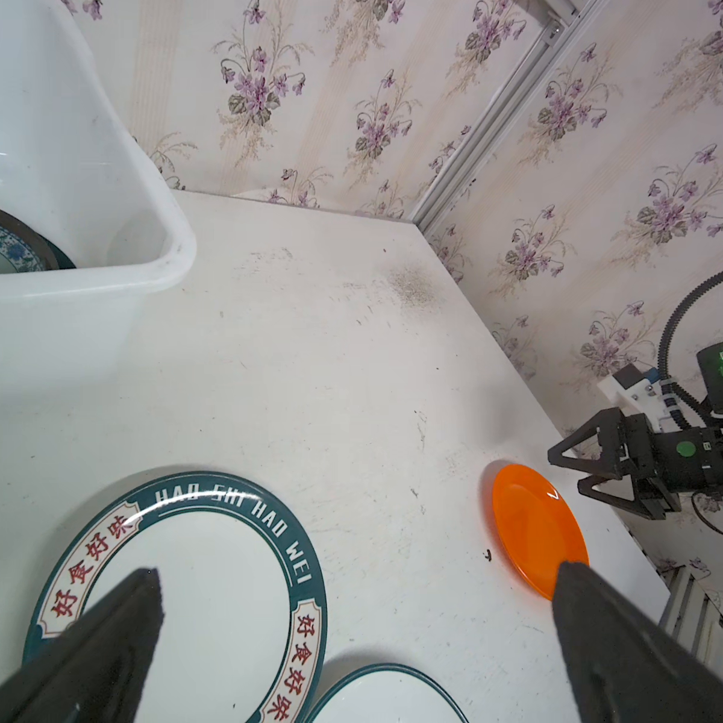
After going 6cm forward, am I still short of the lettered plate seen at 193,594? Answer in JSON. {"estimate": true}
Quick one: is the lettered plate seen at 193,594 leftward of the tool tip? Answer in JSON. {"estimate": true}
